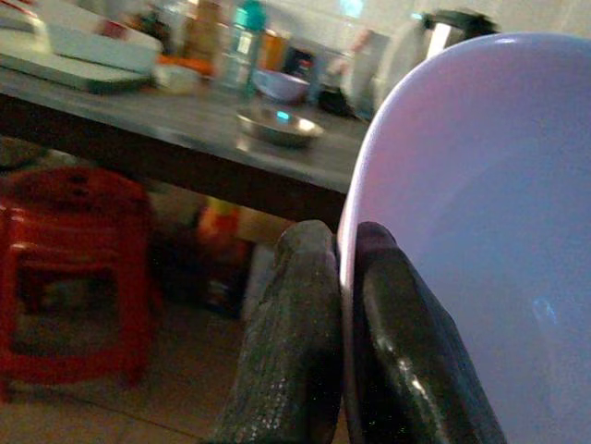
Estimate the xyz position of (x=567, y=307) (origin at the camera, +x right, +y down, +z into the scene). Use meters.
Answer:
(0.099, 0.032, 0.135)

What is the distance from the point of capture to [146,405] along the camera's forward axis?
36.26 inches

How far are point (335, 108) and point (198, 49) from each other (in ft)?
1.40

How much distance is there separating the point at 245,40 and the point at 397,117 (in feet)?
2.76

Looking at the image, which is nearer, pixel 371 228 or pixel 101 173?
pixel 371 228

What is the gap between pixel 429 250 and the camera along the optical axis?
0.428 ft

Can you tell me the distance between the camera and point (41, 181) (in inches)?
34.09

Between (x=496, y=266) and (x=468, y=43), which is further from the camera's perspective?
(x=496, y=266)

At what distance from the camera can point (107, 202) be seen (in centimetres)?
86.0

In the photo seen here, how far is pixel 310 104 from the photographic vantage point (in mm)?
1117

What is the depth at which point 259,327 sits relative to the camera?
6.3 centimetres

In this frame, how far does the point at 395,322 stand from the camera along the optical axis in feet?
0.20

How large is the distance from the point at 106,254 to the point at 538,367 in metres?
0.86

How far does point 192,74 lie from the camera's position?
77.7cm

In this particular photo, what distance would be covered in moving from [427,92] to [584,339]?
106 millimetres

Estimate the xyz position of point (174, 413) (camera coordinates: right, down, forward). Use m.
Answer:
(-0.296, 0.481, 0.921)

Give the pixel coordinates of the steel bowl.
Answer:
(278, 125)

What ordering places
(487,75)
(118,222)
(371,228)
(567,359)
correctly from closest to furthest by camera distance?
1. (371,228)
2. (487,75)
3. (567,359)
4. (118,222)
